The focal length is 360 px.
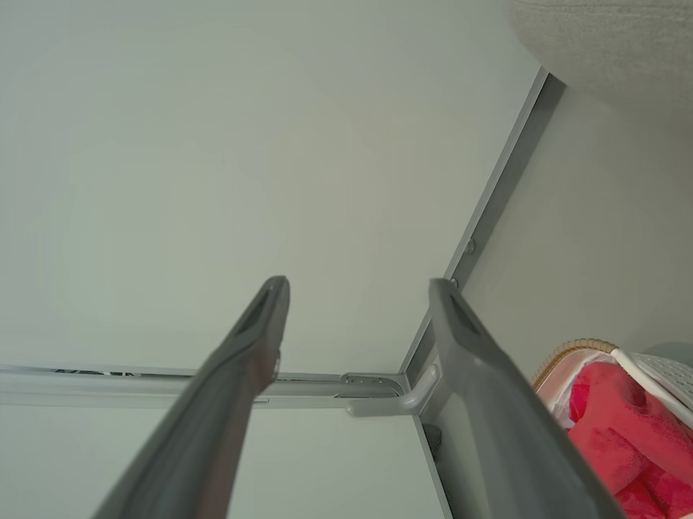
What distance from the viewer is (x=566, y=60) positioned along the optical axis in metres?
0.256

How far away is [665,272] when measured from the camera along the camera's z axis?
0.425 m

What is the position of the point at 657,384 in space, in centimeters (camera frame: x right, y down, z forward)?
(25.5, 10.3, 28.0)

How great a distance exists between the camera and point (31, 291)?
0.648 m

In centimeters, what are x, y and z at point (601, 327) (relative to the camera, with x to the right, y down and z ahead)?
(36.6, 9.8, 50.0)

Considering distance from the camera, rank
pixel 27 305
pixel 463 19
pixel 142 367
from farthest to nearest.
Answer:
pixel 142 367 → pixel 27 305 → pixel 463 19

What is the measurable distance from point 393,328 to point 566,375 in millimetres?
478

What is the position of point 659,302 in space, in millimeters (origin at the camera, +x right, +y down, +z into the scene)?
(390, 54, 429)

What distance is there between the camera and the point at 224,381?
7.4 centimetres

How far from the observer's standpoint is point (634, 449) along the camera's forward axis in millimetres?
260

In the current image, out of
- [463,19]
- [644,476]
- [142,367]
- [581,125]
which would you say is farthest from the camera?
[142,367]

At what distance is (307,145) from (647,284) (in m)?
0.527

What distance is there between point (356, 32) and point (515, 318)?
1.856ft

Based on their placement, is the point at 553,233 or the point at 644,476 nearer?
the point at 644,476

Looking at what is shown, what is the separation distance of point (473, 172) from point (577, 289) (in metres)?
0.268

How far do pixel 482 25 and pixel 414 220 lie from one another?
0.336m

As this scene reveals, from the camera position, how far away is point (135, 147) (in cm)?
54.7

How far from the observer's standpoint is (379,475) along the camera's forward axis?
2.330ft

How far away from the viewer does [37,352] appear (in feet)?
2.418

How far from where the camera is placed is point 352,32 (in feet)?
1.673

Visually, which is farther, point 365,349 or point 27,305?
point 365,349

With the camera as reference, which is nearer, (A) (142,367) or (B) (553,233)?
(B) (553,233)

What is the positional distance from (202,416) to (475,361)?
5.7 centimetres
